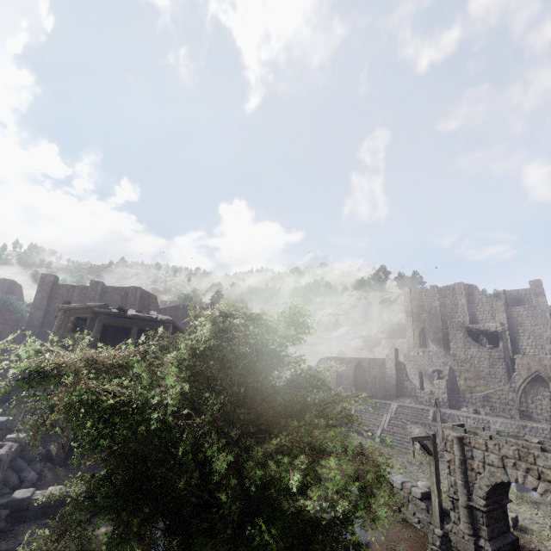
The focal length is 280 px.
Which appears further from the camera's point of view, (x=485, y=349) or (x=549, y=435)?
(x=485, y=349)

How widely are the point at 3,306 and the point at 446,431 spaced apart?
55768 millimetres

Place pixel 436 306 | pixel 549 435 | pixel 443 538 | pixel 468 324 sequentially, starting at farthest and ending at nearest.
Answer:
pixel 436 306 > pixel 468 324 > pixel 549 435 > pixel 443 538

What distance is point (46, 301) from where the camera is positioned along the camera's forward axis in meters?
30.5

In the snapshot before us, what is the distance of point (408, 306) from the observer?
181 feet

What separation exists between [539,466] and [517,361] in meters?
21.1

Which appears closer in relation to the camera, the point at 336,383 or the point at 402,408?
the point at 402,408

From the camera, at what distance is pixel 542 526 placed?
15.0m

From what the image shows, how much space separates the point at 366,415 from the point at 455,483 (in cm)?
1810

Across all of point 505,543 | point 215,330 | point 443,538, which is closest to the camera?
point 215,330

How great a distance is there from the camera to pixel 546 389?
2550 centimetres

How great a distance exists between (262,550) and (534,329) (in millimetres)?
54453

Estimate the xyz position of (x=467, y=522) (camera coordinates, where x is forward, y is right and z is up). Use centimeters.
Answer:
(1241, 863, -1111)

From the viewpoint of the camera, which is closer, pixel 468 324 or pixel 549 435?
pixel 549 435

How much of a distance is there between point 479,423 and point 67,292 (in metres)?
44.7

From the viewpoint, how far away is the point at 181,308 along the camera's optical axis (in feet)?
140

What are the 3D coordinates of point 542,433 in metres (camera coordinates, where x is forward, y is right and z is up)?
(22.53, 21.86, -12.92)

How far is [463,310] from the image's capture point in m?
48.2

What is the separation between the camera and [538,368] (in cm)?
2598

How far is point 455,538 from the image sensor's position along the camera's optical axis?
12664 mm

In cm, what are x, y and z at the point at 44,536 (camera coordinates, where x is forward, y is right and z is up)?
(468, -392, -443)

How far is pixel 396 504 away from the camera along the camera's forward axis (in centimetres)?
1558

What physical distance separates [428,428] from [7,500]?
3024cm
